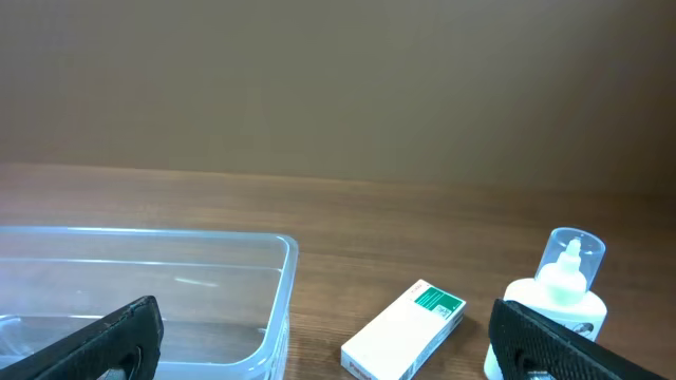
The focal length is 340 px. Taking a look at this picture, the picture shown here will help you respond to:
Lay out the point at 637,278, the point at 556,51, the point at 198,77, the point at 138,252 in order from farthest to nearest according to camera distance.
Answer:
the point at 198,77, the point at 556,51, the point at 637,278, the point at 138,252

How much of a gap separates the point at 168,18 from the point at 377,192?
44.7cm

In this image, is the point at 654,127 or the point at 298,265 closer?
the point at 298,265

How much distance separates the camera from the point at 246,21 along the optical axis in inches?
21.28

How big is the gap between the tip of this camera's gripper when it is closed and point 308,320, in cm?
25.9

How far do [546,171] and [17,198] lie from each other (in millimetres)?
897

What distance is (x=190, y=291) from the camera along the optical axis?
0.321m

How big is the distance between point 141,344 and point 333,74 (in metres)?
0.531

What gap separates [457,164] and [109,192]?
1.996 feet

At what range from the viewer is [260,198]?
568 mm

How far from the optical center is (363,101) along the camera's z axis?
57.7 centimetres

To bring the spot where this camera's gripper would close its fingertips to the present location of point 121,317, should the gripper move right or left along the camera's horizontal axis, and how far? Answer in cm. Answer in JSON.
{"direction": "left", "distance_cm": 4.8}

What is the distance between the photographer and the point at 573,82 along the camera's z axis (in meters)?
0.526

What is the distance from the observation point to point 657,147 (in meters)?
0.555

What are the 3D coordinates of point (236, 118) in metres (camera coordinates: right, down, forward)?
(-0.177, -0.126, 0.616)

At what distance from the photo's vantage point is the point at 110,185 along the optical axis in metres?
0.612

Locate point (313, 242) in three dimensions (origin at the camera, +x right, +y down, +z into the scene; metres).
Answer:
(-0.029, 0.071, 0.457)

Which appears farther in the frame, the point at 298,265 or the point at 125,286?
the point at 298,265

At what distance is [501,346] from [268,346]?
13.9cm

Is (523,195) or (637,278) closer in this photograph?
(637,278)

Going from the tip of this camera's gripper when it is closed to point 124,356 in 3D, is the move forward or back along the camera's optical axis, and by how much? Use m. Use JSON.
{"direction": "back", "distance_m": 0.017}

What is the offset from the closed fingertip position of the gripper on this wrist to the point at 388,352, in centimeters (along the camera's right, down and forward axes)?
(4.3, 9.6, 17.9)

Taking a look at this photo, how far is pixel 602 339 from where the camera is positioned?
0.316 m

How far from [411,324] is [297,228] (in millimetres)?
232

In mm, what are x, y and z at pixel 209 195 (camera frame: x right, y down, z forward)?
(-211, 12, 579)

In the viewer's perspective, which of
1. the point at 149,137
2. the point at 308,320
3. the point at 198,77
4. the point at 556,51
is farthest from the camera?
the point at 149,137

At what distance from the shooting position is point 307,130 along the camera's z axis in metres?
0.611
